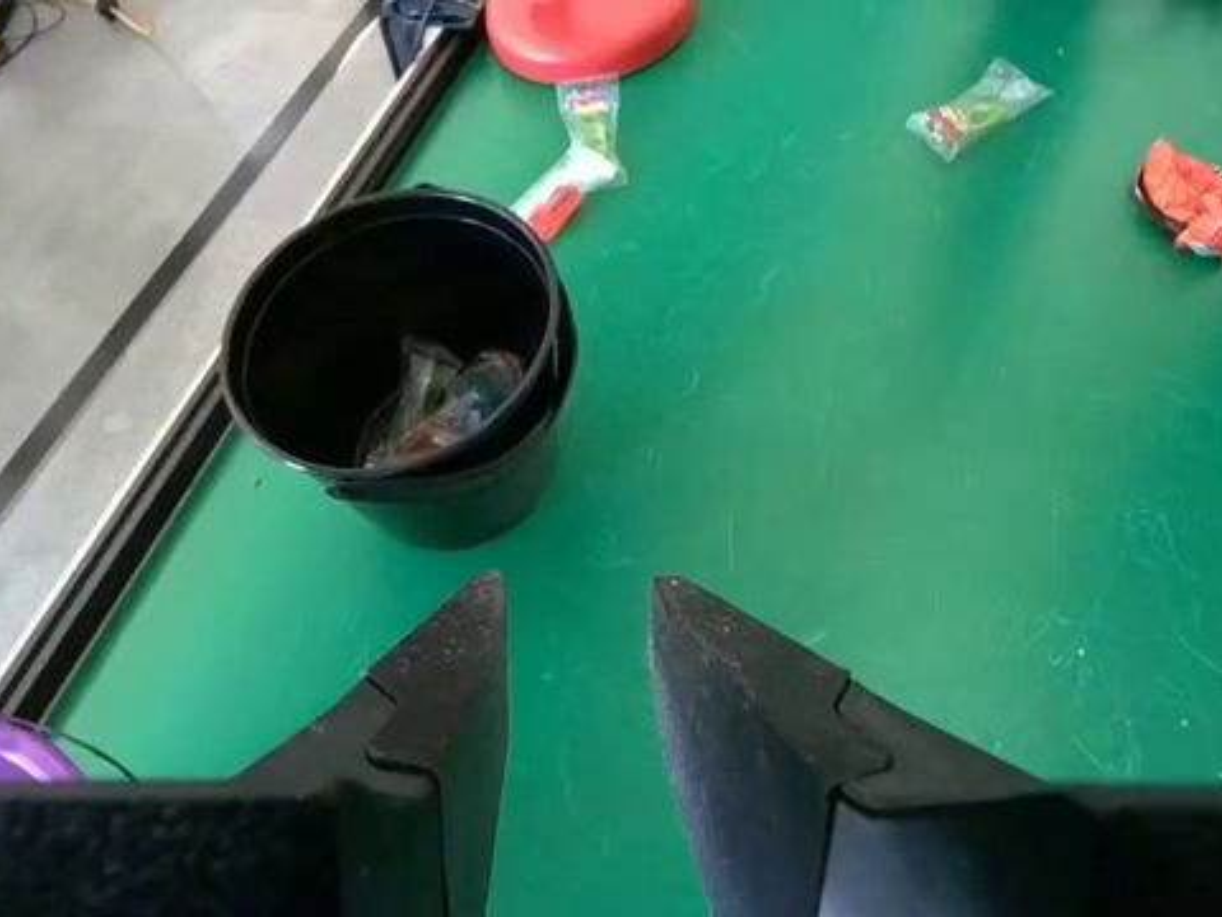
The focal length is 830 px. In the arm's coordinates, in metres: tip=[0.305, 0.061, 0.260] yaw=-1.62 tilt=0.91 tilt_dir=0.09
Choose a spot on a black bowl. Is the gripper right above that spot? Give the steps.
Black bowl: at (283, 332)
Going straight down, the gripper lands at: (653, 853)
Error right in the image: about -0.150 m
Error up in the image: about 0.217 m
Image right, in the arm's axes = (cos(yaw), sin(yaw)) = (cos(-1.62), sin(-1.62)) = (-0.049, -0.999)
Image up, in the arm's axes = (-sin(yaw), cos(yaw)) = (0.999, -0.049)
Move = error right * image right + error up * image up = -0.150 * (-0.049, -0.999) + 0.217 * (0.999, -0.049) = (0.224, 0.139) m
New position = tip + move = (0.305, 0.061) + (0.224, 0.139) = (0.529, 0.200) m
Length of the move = sqrt(0.224^2 + 0.139^2) = 0.264 m
Lined up (within 0.02 m)? 0.264 >= 0.02, so no
